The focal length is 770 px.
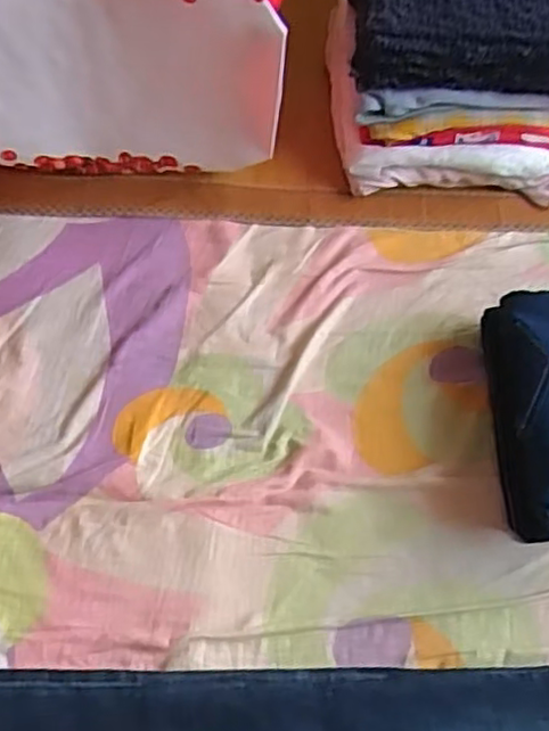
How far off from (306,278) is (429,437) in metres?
0.22

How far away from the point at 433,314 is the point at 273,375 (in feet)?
0.62

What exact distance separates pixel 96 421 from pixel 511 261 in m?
0.49

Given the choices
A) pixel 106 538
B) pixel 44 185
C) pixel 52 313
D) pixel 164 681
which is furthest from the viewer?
pixel 44 185

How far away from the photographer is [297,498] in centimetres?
73.0

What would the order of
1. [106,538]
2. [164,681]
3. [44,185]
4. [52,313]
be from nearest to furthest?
[164,681]
[106,538]
[52,313]
[44,185]

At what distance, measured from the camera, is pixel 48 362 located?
776 mm

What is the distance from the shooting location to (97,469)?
72.0 centimetres

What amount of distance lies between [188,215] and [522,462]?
0.45 metres

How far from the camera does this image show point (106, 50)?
2.529ft

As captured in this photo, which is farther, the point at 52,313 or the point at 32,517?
the point at 52,313

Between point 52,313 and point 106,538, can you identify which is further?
point 52,313

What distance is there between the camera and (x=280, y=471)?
0.74 m

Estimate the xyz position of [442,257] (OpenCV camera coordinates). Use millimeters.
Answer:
(188, -121, 877)

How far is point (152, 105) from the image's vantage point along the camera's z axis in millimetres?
818

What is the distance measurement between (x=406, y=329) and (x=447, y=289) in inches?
2.81

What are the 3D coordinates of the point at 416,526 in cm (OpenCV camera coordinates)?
(13.2, 15.1, 72.7)

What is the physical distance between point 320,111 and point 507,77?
0.942 feet

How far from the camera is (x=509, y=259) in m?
0.88

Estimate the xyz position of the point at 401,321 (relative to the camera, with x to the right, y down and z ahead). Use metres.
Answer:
(0.136, -0.047, 0.835)

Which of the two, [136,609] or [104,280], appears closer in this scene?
[136,609]

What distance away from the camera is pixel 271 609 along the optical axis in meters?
0.68

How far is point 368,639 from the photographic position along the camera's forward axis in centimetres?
67.7
